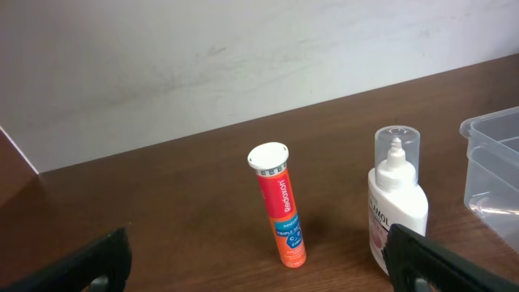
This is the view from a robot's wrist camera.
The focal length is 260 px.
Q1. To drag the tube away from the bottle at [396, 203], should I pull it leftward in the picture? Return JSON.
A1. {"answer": "yes"}

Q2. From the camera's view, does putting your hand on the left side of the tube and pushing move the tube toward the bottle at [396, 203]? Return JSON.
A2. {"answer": "yes"}

